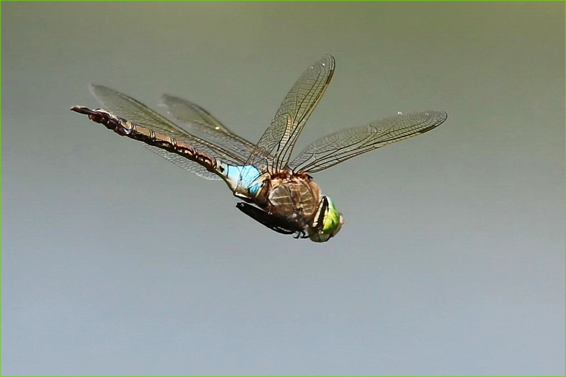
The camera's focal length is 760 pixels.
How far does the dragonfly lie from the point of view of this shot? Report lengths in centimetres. 17.8
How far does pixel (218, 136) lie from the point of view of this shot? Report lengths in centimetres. 18.5
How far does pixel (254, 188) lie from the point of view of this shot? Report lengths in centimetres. 17.5
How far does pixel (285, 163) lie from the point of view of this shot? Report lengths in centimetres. 18.0
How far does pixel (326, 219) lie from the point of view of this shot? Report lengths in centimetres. 17.5
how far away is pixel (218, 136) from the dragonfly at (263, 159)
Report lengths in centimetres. 1.4
